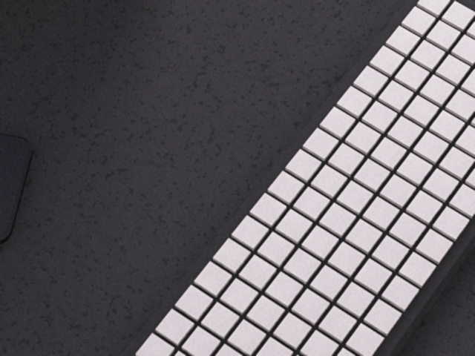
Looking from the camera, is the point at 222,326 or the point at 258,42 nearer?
the point at 222,326

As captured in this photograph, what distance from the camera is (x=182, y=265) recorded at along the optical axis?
3.056 ft

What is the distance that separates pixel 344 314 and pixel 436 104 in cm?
15.9

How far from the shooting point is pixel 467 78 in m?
0.979

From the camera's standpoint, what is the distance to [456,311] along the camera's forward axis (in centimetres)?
91.9

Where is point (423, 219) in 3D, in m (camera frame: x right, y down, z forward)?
(0.112, 0.025, 0.929)

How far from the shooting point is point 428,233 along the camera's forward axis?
0.924 metres

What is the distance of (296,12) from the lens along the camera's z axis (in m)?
1.022

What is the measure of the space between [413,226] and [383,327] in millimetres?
69

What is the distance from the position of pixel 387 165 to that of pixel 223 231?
0.361 feet

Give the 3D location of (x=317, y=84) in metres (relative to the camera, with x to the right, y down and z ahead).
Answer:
(0.052, -0.061, 0.995)

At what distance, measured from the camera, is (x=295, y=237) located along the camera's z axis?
0.922m

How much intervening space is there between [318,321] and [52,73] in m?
0.247

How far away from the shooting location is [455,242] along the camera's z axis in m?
0.925

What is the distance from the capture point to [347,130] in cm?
96.1

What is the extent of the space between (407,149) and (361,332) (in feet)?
0.425

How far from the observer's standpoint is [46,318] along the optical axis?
914mm

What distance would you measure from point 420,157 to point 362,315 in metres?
0.114

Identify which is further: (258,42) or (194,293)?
(258,42)

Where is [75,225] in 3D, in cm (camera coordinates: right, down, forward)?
(-10.0, 2.9, 94.4)
